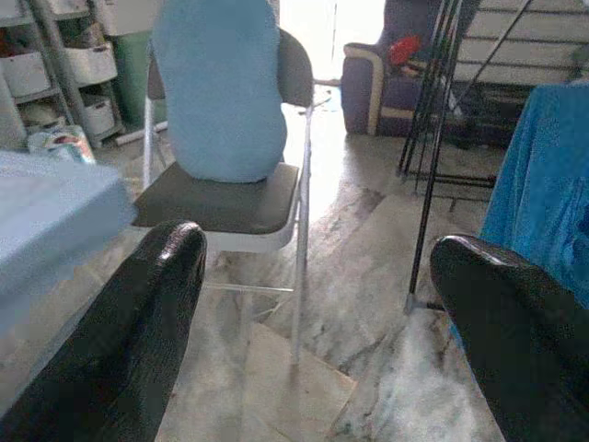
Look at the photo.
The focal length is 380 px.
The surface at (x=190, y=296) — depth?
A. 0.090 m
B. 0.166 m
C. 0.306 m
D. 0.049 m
A

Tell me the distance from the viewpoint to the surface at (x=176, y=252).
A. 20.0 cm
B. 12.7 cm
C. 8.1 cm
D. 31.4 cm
C

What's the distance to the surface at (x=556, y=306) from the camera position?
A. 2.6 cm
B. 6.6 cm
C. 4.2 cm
B

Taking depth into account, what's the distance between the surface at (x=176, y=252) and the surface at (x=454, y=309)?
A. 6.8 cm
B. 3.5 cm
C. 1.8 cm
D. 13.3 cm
A

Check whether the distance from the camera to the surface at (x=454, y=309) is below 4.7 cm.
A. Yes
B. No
B

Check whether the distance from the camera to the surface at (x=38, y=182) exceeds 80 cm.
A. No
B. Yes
A

